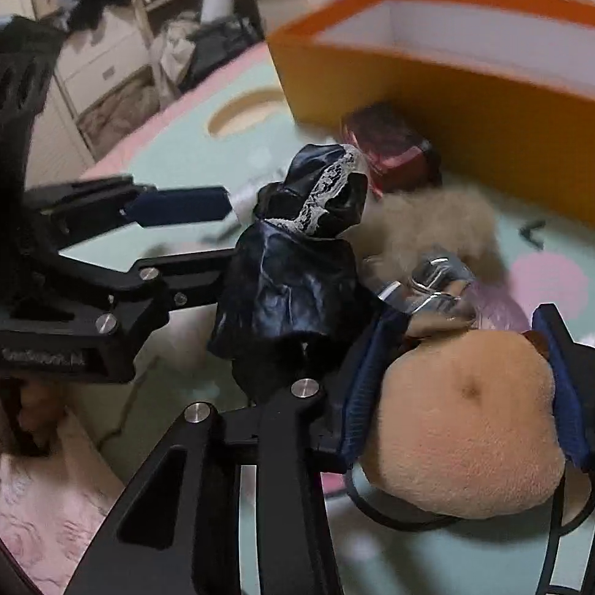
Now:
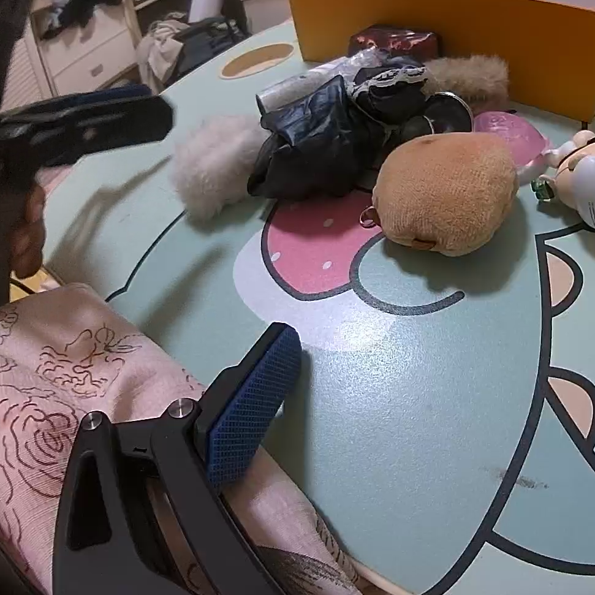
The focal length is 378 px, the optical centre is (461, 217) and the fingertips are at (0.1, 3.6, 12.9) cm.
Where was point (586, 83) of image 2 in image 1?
out of view
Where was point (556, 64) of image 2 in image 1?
[594, 177]
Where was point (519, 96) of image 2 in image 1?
[547, 203]
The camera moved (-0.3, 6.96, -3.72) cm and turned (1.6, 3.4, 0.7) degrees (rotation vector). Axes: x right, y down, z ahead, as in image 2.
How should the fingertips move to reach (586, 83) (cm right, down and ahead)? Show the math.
Same point in image 1: out of view, so can't triangulate
Depth by eye ≈ 18.6 cm
Right of the camera ≈ 6.7 cm
Down from the camera ≈ -7.2 cm
Offset = (right, down, depth) - fingertips = (6.7, -7.2, 18.6) - (0.1, 3.6, 12.9) = (6.6, -10.8, 5.7) cm
Between the fingers? no
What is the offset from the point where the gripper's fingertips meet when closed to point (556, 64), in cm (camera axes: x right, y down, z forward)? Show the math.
Same point in image 1: (594, 177)
Lens distortion: too large to triangulate
Depth by eye ≈ 18.6 cm
Right of the camera ≈ 5.1 cm
Down from the camera ≈ -8.2 cm
Offset = (right, down, depth) - fingertips = (5.1, -8.2, 18.6) - (0.1, 3.6, 12.9) = (5.0, -11.8, 5.7) cm
Between the fingers? no
